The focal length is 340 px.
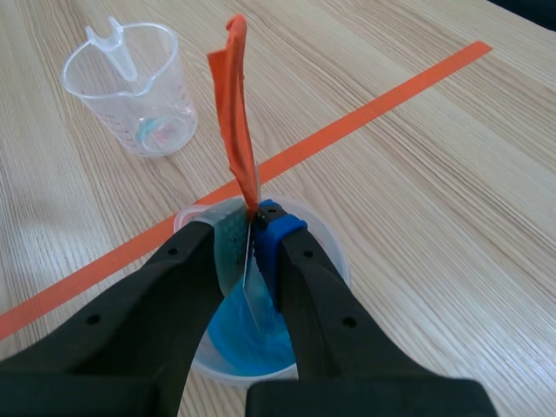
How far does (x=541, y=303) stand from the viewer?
0.220 metres

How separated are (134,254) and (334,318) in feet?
0.803

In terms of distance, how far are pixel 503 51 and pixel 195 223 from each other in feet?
1.239

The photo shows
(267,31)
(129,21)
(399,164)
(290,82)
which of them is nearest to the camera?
(399,164)

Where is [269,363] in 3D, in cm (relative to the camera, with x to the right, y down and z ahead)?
(-0.7, 8.4, 18.1)

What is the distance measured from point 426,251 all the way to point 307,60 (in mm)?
239

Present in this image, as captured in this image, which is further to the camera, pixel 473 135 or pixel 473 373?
pixel 473 135

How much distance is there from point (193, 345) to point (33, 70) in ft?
1.576

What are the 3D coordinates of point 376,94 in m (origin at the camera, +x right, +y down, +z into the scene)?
(0.091, -0.110, 0.330)

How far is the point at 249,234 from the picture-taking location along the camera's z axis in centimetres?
12.8

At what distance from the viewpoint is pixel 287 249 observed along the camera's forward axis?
0.307 ft

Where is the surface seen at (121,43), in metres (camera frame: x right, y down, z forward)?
(-0.140, -0.141, 0.291)

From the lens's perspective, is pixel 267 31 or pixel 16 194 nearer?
pixel 16 194

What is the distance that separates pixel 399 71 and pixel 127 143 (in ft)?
0.887

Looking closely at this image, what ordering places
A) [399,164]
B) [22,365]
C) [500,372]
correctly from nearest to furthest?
[22,365] < [500,372] < [399,164]

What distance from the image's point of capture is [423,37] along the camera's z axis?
36.3cm

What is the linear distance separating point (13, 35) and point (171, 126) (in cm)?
36.6

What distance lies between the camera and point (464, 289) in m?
0.230

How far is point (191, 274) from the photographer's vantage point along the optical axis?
0.090 m

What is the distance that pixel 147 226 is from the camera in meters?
0.285

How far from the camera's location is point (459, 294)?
0.229 metres

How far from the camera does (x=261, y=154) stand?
31.0 cm

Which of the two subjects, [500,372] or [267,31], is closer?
[500,372]
